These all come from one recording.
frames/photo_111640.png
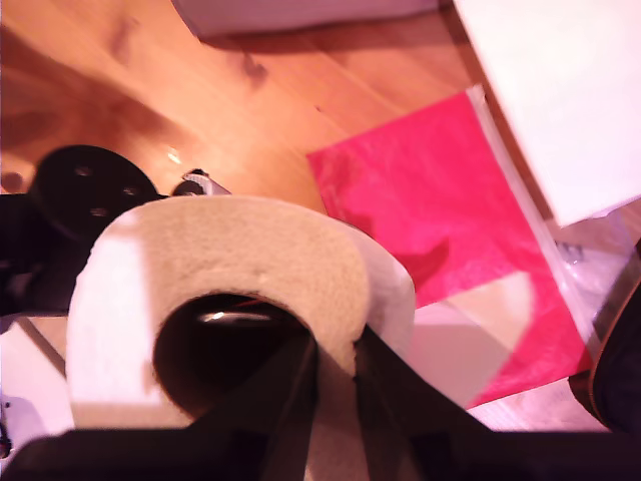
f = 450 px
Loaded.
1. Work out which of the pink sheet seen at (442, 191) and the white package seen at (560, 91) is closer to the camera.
That's the white package.
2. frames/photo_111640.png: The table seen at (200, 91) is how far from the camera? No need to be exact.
The camera is 19 inches from the table seen at (200, 91).
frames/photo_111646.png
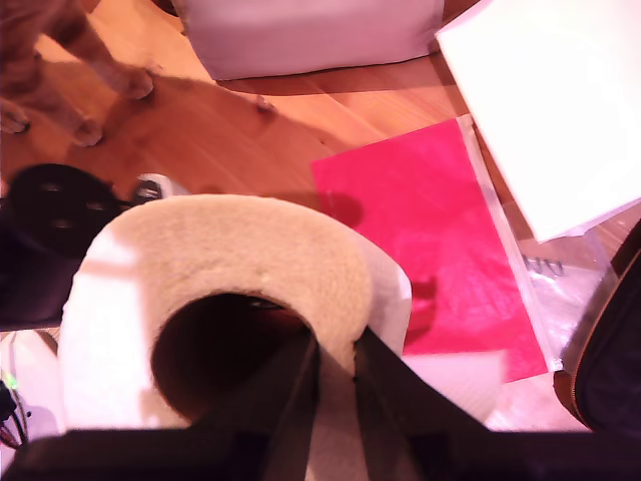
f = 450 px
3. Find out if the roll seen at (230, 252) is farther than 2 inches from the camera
Yep.
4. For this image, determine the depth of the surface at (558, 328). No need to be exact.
The camera is 16 inches from the surface at (558, 328).
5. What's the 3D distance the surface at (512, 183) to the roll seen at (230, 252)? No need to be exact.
Close to 14 inches.
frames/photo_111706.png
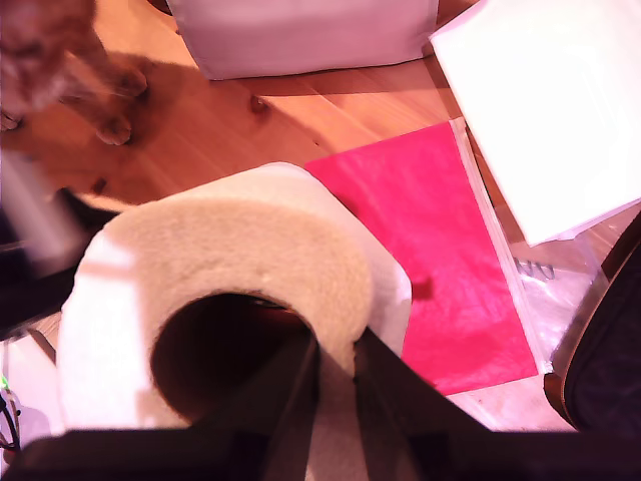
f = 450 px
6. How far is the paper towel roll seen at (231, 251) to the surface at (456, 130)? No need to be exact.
It comes to 16 inches.
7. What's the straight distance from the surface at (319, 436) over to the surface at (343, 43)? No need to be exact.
Roughly 17 inches in a straight line.
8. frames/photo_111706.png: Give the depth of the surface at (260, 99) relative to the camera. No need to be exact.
20 inches or so.
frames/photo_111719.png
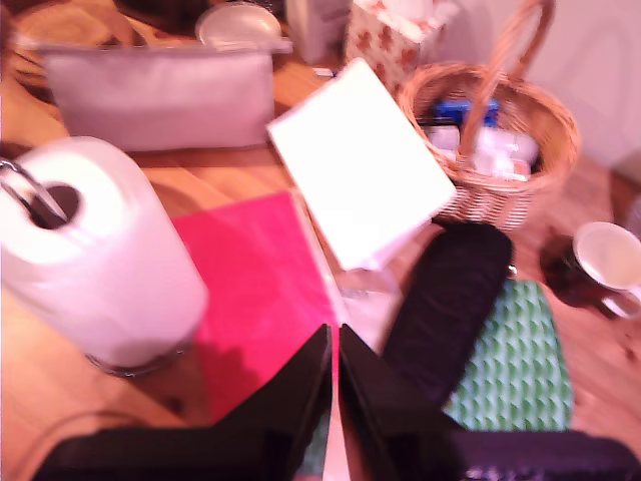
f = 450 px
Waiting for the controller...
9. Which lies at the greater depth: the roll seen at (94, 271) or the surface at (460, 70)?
The surface at (460, 70) lies farther out.
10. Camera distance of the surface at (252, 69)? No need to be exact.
21 inches from the camera.
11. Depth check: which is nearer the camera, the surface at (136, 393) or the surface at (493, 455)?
The surface at (493, 455) is closest.
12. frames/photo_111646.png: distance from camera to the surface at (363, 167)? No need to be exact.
19 inches or so.
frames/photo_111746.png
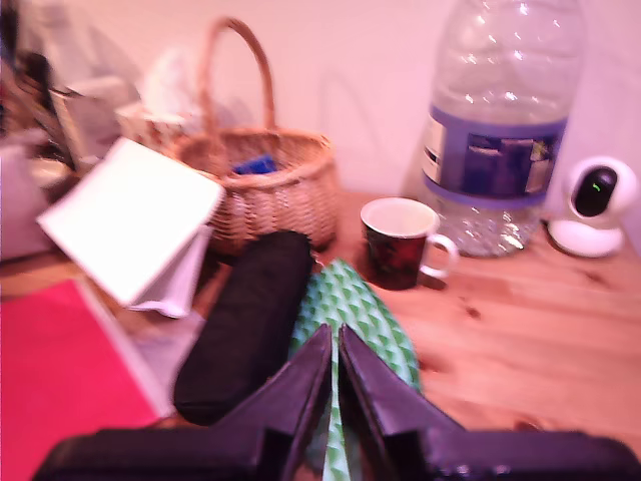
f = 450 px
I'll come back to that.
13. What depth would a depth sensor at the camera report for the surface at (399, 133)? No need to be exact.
I'd estimate 26 inches.
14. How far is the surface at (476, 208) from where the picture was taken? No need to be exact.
Close to 21 inches.
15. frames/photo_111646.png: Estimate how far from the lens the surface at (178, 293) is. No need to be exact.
4 inches.
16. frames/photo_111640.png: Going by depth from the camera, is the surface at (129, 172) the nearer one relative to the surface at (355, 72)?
Yep.
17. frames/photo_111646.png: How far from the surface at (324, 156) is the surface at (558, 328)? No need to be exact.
Straight line: 11 inches.
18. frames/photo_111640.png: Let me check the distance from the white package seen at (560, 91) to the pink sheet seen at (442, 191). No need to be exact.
Estimated: 5 inches.
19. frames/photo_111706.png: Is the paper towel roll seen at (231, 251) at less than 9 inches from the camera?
Yep.
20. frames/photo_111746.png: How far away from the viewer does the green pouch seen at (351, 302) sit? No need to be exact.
Around 17 inches.
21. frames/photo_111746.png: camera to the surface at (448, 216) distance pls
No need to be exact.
I'd say 22 inches.
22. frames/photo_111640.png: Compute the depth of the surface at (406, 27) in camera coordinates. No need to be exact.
17 inches.
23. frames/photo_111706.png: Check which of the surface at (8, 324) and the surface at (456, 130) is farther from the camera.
That would be the surface at (456, 130).
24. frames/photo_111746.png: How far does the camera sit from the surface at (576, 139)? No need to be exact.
Roughly 22 inches.
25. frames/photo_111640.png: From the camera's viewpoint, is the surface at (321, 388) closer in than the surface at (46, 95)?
Yep.
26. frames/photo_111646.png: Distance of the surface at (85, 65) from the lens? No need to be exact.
Depth: 23 inches.
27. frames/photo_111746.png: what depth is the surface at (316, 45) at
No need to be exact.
I'd say 24 inches.
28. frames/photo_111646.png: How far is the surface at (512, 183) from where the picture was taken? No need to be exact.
I'd estimate 16 inches.
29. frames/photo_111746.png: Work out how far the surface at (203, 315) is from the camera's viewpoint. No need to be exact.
Roughly 19 inches.
